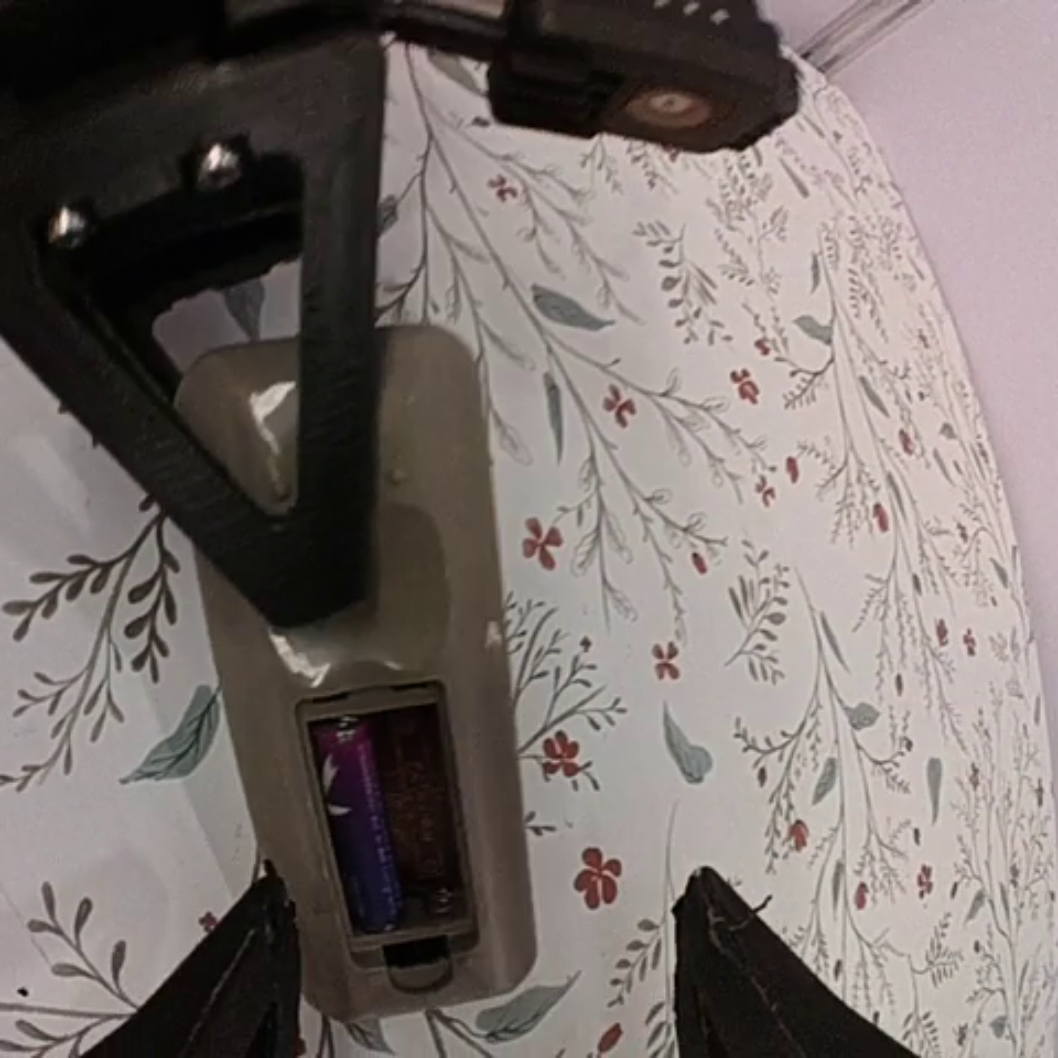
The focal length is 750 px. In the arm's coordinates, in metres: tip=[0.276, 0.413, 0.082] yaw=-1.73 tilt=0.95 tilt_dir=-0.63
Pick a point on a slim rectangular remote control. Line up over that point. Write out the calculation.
Slim rectangular remote control: at (439, 532)
Going straight down, the gripper lands at: (385, 886)
Offset right in the image ≈ -0.005 m, ignoring height (the point only appears right of the landing spot because of the viewpoint)
Offset up in the image ≈ 0.055 m
Image right, in the arm's axes = (cos(yaw), sin(yaw)) = (cos(-1.73), sin(-1.73)) = (-0.159, -0.987)
Image up, in the arm's axes = (-sin(yaw), cos(yaw)) = (0.987, -0.159)
Move = offset right * image right + offset up * image up = -0.005 * (-0.159, -0.987) + 0.055 * (0.987, -0.159) = (0.055, -0.004) m
New position = tip + move = (0.276, 0.413) + (0.055, -0.004) = (0.331, 0.409) m
Length of the move = sqrt(0.055^2 + (-0.004)^2) = 0.055 m
Already lined up (within 0.02 m)? 0.055 >= 0.02, so no
